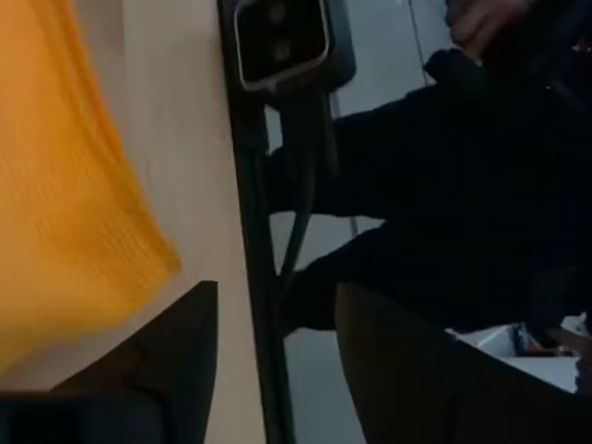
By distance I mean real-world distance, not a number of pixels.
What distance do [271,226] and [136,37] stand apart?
96mm

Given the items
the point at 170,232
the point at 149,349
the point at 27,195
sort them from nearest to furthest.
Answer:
the point at 149,349, the point at 27,195, the point at 170,232

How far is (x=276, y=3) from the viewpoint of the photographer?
194 millimetres

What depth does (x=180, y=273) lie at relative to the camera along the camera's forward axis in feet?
0.51

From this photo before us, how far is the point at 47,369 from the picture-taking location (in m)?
0.11

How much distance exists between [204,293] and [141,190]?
7.1 cm

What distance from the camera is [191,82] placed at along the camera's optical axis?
0.18 metres

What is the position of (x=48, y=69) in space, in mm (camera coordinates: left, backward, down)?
(73, -126, -45)

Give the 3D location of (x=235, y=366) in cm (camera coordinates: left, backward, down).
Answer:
(2.4, -17.3, 5.5)

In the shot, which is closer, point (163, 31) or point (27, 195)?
point (27, 195)

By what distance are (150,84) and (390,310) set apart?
0.12 meters

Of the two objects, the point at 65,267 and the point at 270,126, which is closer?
the point at 65,267

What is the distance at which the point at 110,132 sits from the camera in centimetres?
13.9

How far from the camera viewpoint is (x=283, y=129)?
0.656 feet

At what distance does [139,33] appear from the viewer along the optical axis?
0.537 ft

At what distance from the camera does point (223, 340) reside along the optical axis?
17.0cm

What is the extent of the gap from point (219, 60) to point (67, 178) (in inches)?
4.13

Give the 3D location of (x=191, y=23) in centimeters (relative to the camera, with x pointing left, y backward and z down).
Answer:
(4.5, -19.2, -8.5)

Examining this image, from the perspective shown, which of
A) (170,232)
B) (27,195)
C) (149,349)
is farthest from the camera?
(170,232)

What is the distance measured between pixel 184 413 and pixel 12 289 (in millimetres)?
64

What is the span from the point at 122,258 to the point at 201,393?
0.06 m

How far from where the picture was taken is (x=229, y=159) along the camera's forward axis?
0.20 metres

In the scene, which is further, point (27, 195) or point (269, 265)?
point (269, 265)
